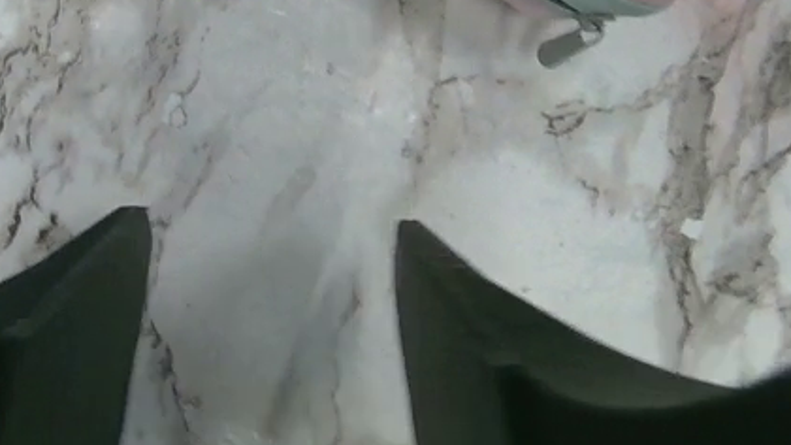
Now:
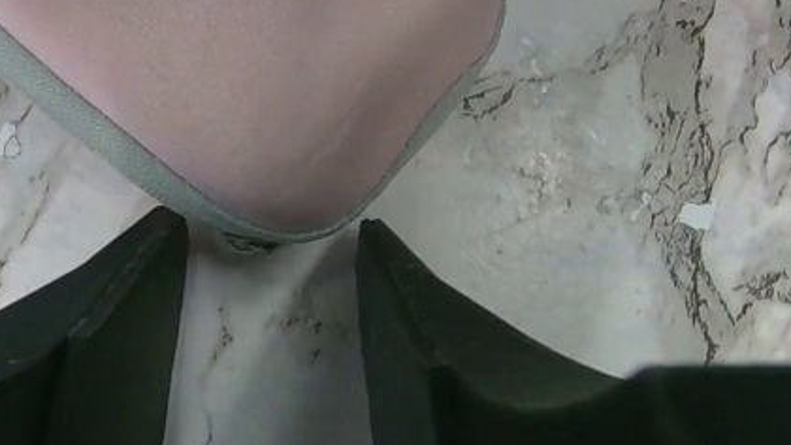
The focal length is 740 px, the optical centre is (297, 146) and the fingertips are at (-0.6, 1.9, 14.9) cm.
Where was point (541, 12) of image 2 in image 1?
[611, 56]
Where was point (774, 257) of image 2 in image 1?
[734, 262]
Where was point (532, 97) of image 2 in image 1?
[597, 124]
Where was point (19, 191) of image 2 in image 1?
[183, 159]
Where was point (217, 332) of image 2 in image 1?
[348, 300]
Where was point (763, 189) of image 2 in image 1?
[734, 212]
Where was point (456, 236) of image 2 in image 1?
[533, 230]
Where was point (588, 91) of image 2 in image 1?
[634, 124]
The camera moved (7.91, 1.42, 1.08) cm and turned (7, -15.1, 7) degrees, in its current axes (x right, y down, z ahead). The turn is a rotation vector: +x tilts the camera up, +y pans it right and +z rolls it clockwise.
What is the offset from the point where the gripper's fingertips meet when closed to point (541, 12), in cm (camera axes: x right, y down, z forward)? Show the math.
Match in image 1: (611, 56)
Lens distortion: small
With the camera's turn undone = (611, 56) rotated by (-7, 15.1, -7) degrees = (860, 83)
Disparity in x = 860 − 541 = 319 px
Pixels from centre = 860 − 297 = 563 px
Depth = (focal length × move right − pixels from centre × move ahead) / disparity = (740 × 7.91 − 563 × 1.08) / 319 = (5853.4 − 608.04) / 319 = 5245.36 / 319 = 16.4 cm
Right of the camera = (x − centre x) × depth / focal length = (541 − 297) × 16.4 / 740 = 5.4 cm
Down from the camera = (y − centre y) × depth / focal length = (12 − 146) × 16.4 / 740 = -3.0 cm
Offset = (right, down, depth) − fingertips = (5.4, -3.0, 16.4) − (-0.6, 1.9, 14.9) = (6.0, -4.9, 1.5) cm
Between the fingers? no
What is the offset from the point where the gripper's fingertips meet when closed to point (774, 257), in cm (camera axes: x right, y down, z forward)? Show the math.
Match in image 1: (734, 262)
Lens distortion: small
With the camera's turn undone = (734, 262) rotated by (-7, 15.1, -7) degrees = (1094, 313)
Disparity in x = 1094 − 774 = 320 px
Pixels from centre = 1094 − 297 = 797 px
Depth = (focal length × move right − pixels from centre × move ahead) / disparity = (740 × 7.91 − 797 × 1.08) / 320 = (5853.4 − 860.76) / 320 = 4992.64 / 320 = 15.6 cm
Right of the camera ≈ 10.2 cm
Down from the camera ≈ 2.4 cm
Offset = (right, down, depth) − fingertips = (10.2, 2.4, 15.6) − (-0.6, 1.9, 14.9) = (10.8, 0.5, 0.7) cm
Between the fingers? no
